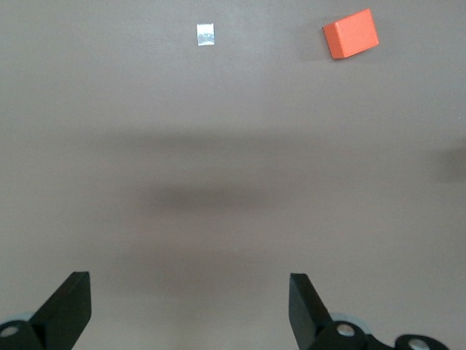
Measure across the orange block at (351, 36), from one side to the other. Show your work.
True span ≈ 4.8 cm
Edge pixels: (345, 18), (358, 52)
Span in the image = √((358 − 345)² + (52 − 18)²) = 36 px
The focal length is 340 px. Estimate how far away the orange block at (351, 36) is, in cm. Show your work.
Distance from the camera = focal length × true span ÷ span in the image = 340 × 4.8 ÷ 36 = 45.3 cm
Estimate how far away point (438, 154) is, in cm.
53.3
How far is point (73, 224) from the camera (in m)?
0.560
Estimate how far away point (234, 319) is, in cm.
60.2
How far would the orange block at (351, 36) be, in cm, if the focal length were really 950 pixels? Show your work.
Distance from the camera = focal length × true span ÷ span in the image = 950 × 4.8 ÷ 36 = 126.7 cm
